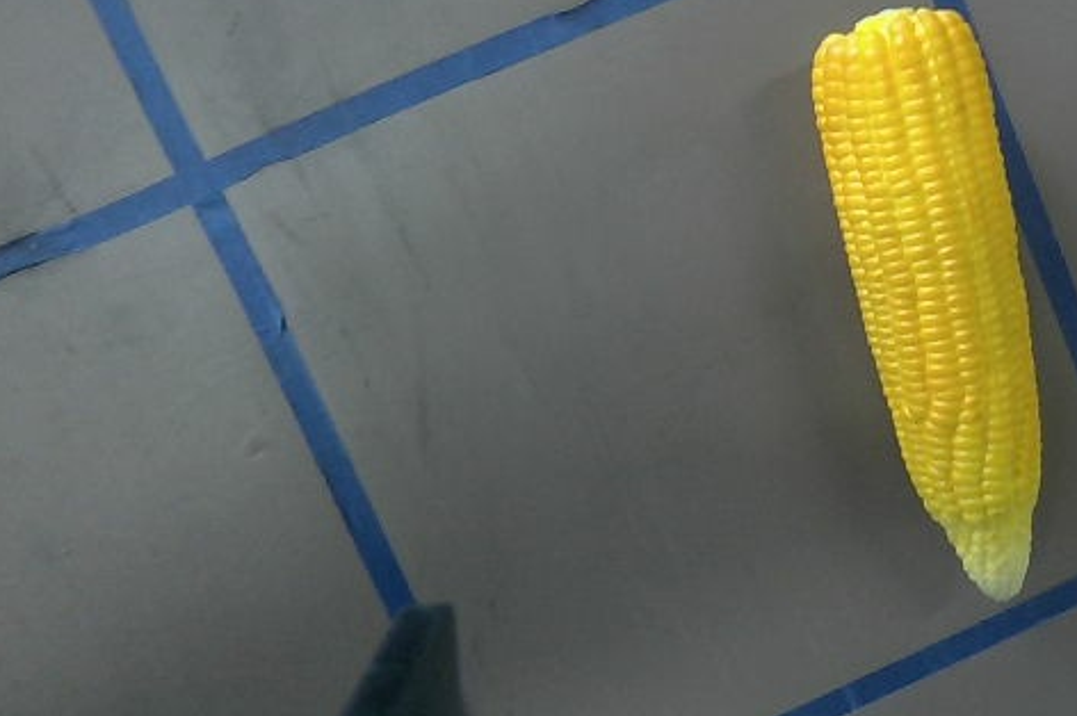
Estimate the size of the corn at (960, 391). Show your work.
Real span ≈ 19.0 cm
Opposite edges: (885, 13), (1002, 599)
Span in the image = √((1002 − 885)² + (599 − 13)²) = 598 px
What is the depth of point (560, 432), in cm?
34.8
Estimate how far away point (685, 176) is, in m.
0.344
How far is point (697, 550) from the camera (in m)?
0.354
